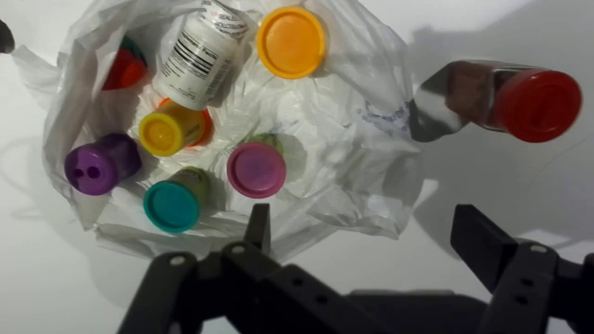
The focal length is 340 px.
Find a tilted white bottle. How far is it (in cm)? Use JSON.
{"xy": [199, 61], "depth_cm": 26.6}
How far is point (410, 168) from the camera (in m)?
0.264
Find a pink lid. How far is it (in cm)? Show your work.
Position in the image: (256, 170)
Edges: (227, 174), (284, 161)
Size in the image = sqrt((284 - 227)**2 + (174 - 161)**2) = 58 px
Physical size ~ 5.0 cm
Depth = focal length * physical size / size in the image = 340 * 5.0 / 58 = 29.3 cm
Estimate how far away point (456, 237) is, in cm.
15.6
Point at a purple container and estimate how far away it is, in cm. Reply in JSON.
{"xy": [100, 164], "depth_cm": 29.0}
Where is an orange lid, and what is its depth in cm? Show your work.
Position in the image: (291, 42)
Edges: (256, 42), (326, 42)
Size in the image = 326 - 256 = 70 px
Physical size ~ 5.1 cm
Depth = focal length * physical size / size in the image = 340 * 5.1 / 70 = 24.8 cm
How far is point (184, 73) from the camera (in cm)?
26.9
